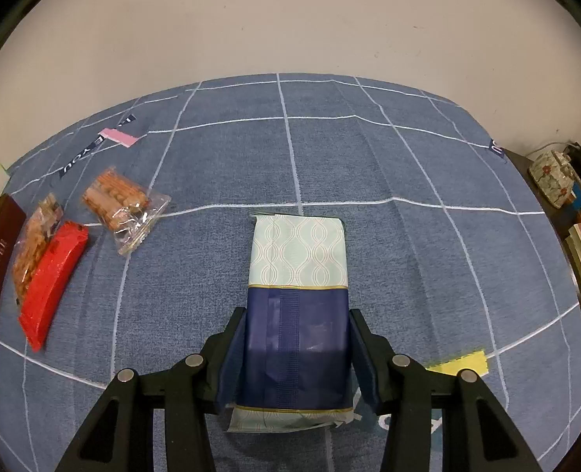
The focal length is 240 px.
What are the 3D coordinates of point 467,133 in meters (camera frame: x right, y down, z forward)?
(0.259, -0.159, 0.263)

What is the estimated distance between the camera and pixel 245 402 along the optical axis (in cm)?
8.6

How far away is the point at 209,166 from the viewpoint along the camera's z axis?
0.635 feet

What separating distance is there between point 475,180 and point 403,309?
0.612ft

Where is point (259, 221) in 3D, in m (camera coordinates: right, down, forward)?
(-0.018, -0.009, 0.141)

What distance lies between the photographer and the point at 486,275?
13.8 cm

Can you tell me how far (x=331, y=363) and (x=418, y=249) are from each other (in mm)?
102

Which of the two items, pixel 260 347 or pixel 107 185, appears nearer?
pixel 260 347

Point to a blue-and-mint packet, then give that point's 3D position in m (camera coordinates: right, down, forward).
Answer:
(298, 277), at (0.004, 0.021, 0.118)

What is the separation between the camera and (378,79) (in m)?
0.33

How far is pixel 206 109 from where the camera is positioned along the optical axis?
0.26 meters

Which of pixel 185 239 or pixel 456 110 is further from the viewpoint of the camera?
pixel 456 110

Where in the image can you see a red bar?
(52, 285)

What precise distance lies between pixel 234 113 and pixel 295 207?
0.16 meters

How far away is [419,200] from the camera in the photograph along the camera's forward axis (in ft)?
0.58

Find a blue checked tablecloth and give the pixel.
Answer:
(375, 163)

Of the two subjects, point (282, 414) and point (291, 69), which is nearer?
point (282, 414)

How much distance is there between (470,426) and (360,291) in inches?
3.92

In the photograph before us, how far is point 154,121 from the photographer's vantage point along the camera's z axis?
0.25 m

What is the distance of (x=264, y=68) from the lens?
320 millimetres
